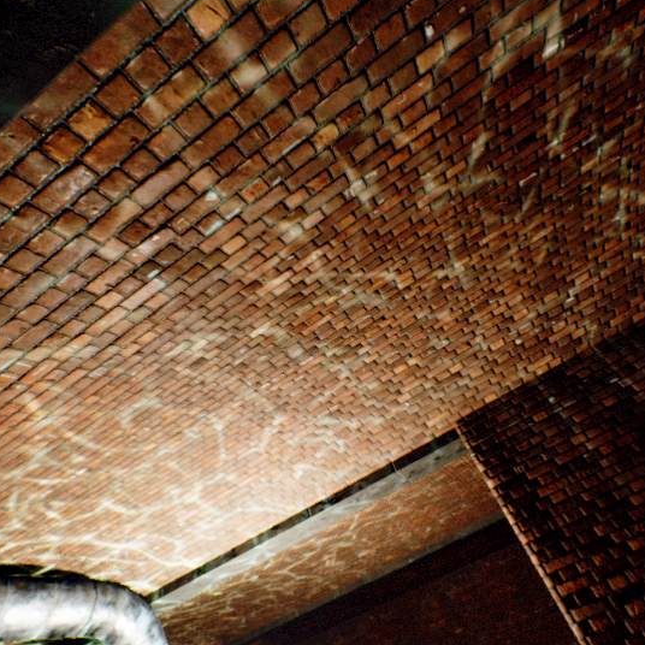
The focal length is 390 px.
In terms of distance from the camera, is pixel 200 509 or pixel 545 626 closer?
pixel 200 509

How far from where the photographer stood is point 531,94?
230cm

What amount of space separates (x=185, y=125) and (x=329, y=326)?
185 centimetres

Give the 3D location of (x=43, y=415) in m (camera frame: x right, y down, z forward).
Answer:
(-2.10, 0.71, 2.96)

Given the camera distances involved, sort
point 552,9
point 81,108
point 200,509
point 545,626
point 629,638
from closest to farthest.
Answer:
point 81,108 → point 552,9 → point 629,638 → point 200,509 → point 545,626

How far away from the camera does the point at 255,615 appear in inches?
349

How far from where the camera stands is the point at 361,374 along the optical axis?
376 centimetres

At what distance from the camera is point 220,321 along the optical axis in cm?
285

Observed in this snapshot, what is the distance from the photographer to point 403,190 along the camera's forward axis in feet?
8.24

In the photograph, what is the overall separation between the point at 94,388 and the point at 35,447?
892mm

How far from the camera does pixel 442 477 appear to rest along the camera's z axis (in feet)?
21.3

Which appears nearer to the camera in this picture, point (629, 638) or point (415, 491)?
point (629, 638)

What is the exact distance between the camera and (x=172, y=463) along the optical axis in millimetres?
3965

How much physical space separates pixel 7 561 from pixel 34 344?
372 centimetres

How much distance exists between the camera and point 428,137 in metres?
2.29

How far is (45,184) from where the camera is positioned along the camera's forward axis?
1740mm

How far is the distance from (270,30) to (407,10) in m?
0.63

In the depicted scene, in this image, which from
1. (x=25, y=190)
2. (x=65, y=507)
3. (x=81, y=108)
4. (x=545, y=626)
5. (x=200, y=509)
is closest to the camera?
(x=81, y=108)

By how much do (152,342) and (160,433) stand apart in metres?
1.25

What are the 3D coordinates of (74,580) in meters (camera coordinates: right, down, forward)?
(-3.01, 3.14, 4.66)

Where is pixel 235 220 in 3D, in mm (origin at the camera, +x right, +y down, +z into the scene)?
(-494, -576, 2249)

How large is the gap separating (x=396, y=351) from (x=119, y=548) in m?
4.21
